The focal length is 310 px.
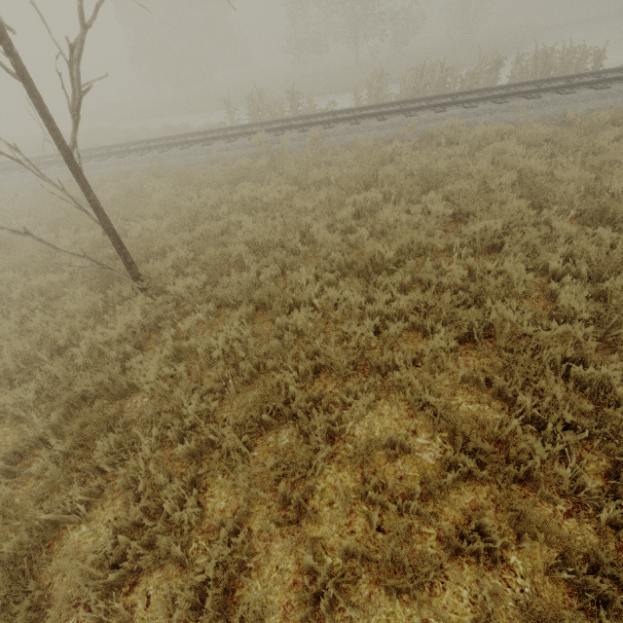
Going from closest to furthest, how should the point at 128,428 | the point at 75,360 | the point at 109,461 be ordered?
the point at 109,461 → the point at 128,428 → the point at 75,360

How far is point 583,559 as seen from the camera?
2.34m

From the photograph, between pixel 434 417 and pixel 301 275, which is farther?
pixel 301 275

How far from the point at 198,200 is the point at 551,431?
9295mm

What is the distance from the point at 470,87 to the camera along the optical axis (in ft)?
46.2

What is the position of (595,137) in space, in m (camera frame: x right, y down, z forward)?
(7.45, -4.56, 8.18)

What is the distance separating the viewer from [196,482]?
126 inches

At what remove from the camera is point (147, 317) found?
16.4 feet

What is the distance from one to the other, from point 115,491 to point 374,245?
16.1 feet

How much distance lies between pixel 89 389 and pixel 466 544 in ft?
14.0

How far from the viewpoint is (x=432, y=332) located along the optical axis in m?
4.32

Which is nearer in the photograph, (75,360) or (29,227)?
(75,360)

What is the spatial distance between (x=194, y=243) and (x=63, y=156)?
238 cm

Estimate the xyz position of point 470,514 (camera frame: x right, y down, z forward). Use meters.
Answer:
(1.38, 1.77, 2.71)

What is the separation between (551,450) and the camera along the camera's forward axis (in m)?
2.77

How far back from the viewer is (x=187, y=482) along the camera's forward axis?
3080 mm

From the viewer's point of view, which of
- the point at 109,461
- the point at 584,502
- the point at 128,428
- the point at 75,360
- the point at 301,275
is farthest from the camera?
the point at 301,275

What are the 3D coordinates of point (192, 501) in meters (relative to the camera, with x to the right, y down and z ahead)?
(-1.10, 1.75, 2.87)

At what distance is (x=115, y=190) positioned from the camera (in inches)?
396

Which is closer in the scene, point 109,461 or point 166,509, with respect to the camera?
point 166,509

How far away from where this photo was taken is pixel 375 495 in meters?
2.79
